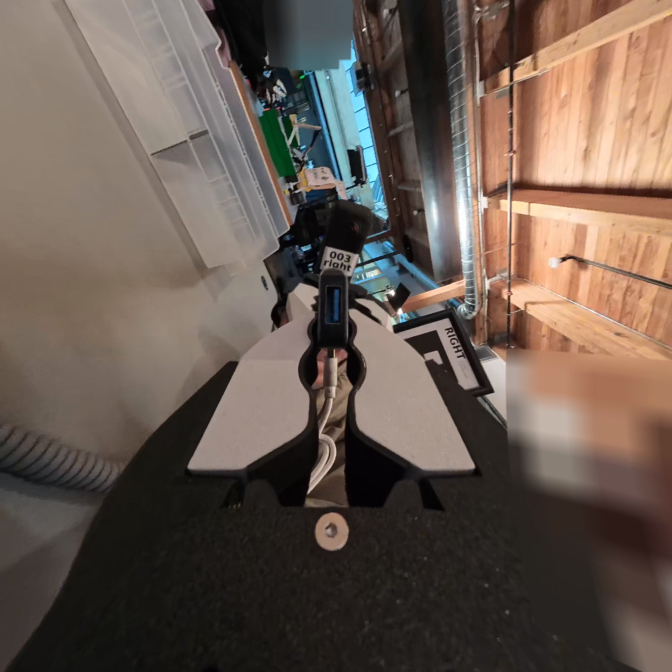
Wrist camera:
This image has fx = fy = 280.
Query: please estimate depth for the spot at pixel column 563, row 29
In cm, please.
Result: 251.0 cm
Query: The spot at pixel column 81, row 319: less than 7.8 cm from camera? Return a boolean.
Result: False
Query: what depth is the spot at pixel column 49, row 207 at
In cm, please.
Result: 17.8 cm
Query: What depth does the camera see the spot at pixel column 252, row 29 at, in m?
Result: 1.655 m
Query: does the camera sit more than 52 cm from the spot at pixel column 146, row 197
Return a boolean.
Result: False
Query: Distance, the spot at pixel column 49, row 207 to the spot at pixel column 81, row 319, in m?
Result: 0.075 m
